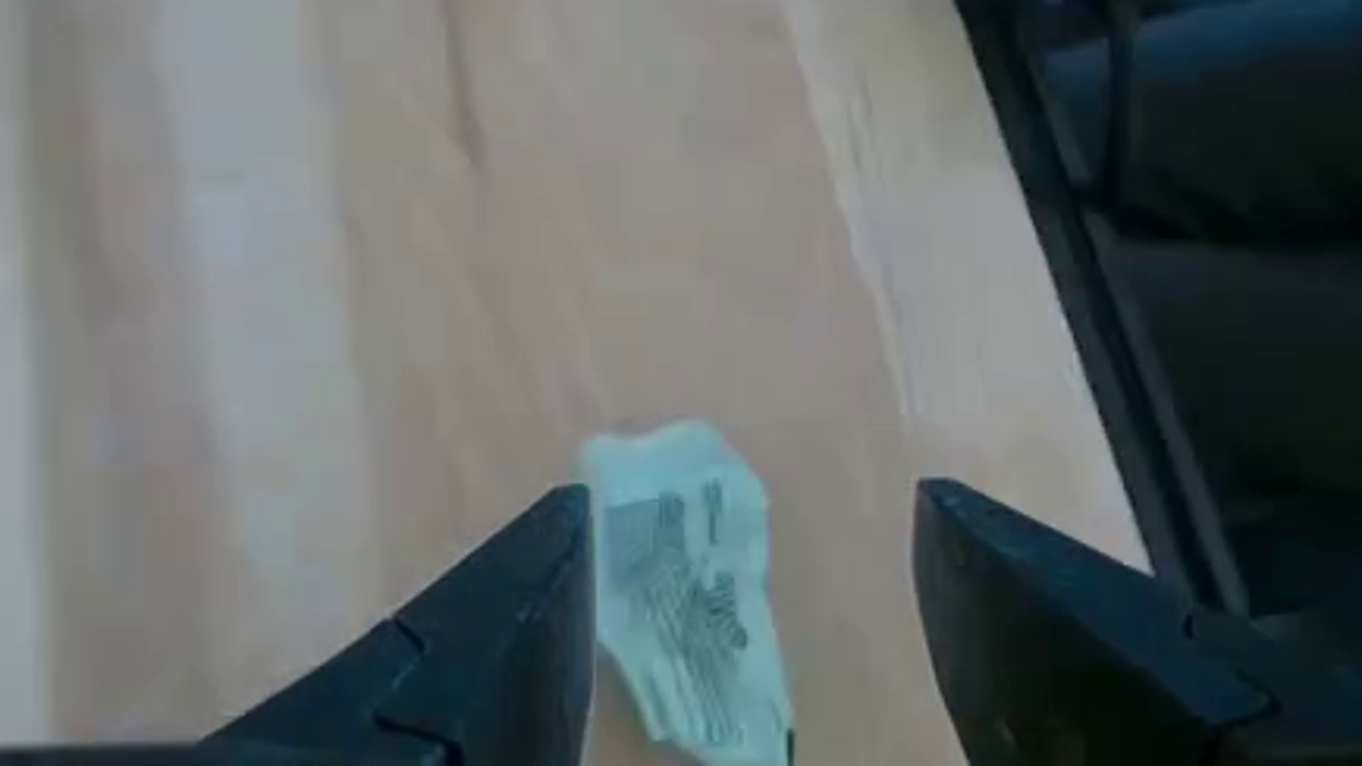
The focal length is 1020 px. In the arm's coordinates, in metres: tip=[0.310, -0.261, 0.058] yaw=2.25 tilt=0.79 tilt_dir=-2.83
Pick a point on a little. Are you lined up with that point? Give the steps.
Little: at (695, 607)
Where the gripper would land if it went straight down: (586, 591)
Error right in the image ≈ 0.017 m
Error up in the image ≈ -0.003 m
Image right, in the arm's axes = (cos(yaw), sin(yaw)) = (cos(2.25), sin(2.25)) = (-0.628, 0.778)
Image up, in the arm's axes = (-sin(yaw), cos(yaw)) = (-0.778, -0.628)
Move = error right × image right + error up × image up = 0.017 × (-0.628, 0.778) + (-0.003) × (-0.778, -0.628) = (-0.008, 0.015) m
Target = tip + move = (0.310, -0.261) + (-0.008, 0.015) = (0.302, -0.246) m
Length of the move = √((-0.008)² + 0.015²) = 0.017 m
Lined up (within 0.02 m)? 0.017 < 0.02, so yes
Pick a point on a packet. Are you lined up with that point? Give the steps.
Packet: at (748, 516)
Where the gripper would land if it went straight down: (586, 591)
Error right in the image ≈ 0.027 m
Error up in the image ≈ 0.013 m
Image right, in the arm's axes = (cos(yaw), sin(yaw)) = (cos(2.25), sin(2.25)) = (-0.628, 0.778)
Image up, in the arm's axes = (-sin(yaw), cos(yaw)) = (-0.778, -0.628)
Move = error right × image right + error up × image up = 0.027 × (-0.628, 0.778) + 0.013 × (-0.778, -0.628) = (-0.027, 0.013) m
Target = tip + move = (0.310, -0.261) + (-0.027, 0.013) = (0.283, -0.248) m
Length of the move = √((-0.027)² + 0.013²) = 0.030 m
Lined up (within 0.02 m)? 0.030 ≥ 0.02, so no
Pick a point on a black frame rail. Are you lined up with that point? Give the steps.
Black frame rail: at (1024, 111)
Where the gripper would land if it went straight down: (586, 591)
Error right in the image ≈ 0.099 m
Error up in the image ≈ 0.109 m
Image right, in the arm's axes = (cos(yaw), sin(yaw)) = (cos(2.25), sin(2.25)) = (-0.628, 0.778)
Image up, in the arm's axes = (-sin(yaw), cos(yaw)) = (-0.778, -0.628)
Move = error right × image right + error up × image up = 0.099 × (-0.628, 0.778) + 0.109 × (-0.778, -0.628) = (-0.147, 0.009) m
Target = tip + move = (0.310, -0.261) + (-0.147, 0.009) = (0.163, -0.252) m
Length of the move = √((-0.147)² + 0.009²) = 0.147 m
Lined up (within 0.02 m)? 0.147 ≥ 0.02, so no
